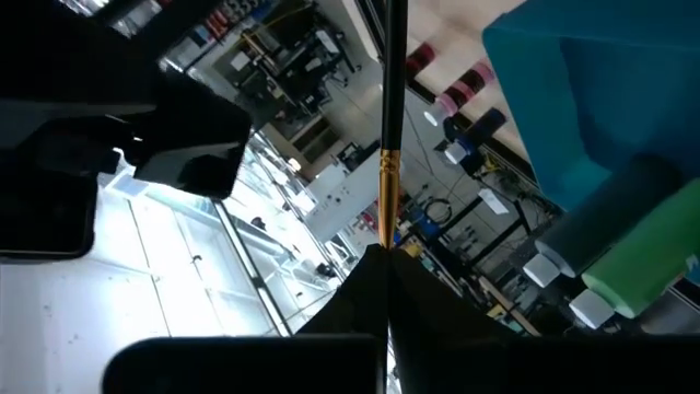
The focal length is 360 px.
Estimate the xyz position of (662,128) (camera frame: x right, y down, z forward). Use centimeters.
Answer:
(27.4, -6.3, 31.0)

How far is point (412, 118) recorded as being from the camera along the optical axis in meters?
4.10

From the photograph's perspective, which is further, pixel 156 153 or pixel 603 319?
pixel 603 319

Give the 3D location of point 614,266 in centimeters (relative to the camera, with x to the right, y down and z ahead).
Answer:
(22.6, 5.8, 30.4)

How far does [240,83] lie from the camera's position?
14.294 ft

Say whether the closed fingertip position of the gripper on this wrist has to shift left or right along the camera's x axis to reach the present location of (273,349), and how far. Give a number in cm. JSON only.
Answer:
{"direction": "left", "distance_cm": 1.8}

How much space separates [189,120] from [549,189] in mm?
430

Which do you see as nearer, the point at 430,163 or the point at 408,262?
the point at 408,262

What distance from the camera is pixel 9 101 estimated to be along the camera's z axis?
0.359 feet

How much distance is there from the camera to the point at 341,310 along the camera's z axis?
2.65 inches

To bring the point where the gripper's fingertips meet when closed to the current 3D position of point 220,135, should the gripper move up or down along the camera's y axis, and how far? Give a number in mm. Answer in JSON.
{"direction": "up", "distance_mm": 47}

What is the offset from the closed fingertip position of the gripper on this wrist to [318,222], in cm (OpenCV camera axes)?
(-51.4, 31.3, 511.0)

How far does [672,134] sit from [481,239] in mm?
4282

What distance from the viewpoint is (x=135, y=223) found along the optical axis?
154.87 inches

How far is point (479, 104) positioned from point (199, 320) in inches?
147.81

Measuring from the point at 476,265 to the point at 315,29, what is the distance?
330.5 centimetres

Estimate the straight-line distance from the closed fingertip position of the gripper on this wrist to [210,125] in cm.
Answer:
9.9

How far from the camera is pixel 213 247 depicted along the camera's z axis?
4.64 meters

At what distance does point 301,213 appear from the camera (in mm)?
5348

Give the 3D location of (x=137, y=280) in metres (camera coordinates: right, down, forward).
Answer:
(-2.050, 0.766, 3.336)

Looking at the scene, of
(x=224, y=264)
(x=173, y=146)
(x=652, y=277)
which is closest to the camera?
(x=173, y=146)

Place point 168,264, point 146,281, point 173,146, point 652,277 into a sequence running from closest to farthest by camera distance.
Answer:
1. point 173,146
2. point 652,277
3. point 146,281
4. point 168,264

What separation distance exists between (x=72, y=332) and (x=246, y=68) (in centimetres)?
324.8

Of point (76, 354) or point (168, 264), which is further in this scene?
point (168, 264)

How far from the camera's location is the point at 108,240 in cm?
342.9

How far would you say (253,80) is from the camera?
425.7 centimetres

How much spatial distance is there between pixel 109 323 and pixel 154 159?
3333 mm
